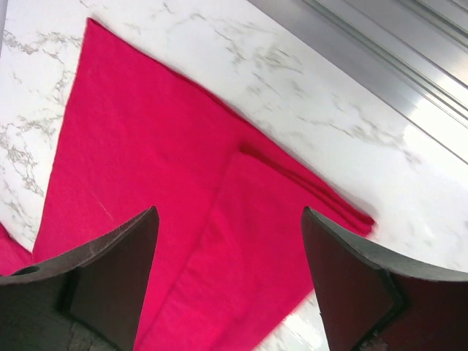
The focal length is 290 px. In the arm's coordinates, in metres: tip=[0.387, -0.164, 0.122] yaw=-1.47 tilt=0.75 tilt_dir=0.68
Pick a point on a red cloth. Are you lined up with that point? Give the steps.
Red cloth: at (147, 140)
Where the gripper would land if it went straight down: (287, 171)
Error right in the image ≈ -0.152 m
Error up in the image ≈ 0.018 m
Image right, in the arm's axes = (cos(yaw), sin(yaw)) = (cos(-1.47), sin(-1.47)) = (0.101, -0.995)
Image up, in the arm's axes = (-sin(yaw), cos(yaw)) = (0.995, 0.101)
Move = error right × image right + error up × image up = -0.152 × (0.101, -0.995) + 0.018 × (0.995, 0.101) = (0.003, 0.153) m
Target = tip + move = (0.387, -0.164) + (0.003, 0.153) = (0.390, -0.011) m
Distance to move = √(0.003² + 0.153²) = 0.153 m
Lined up (within 0.02 m)? 0.153 ≥ 0.02, so no
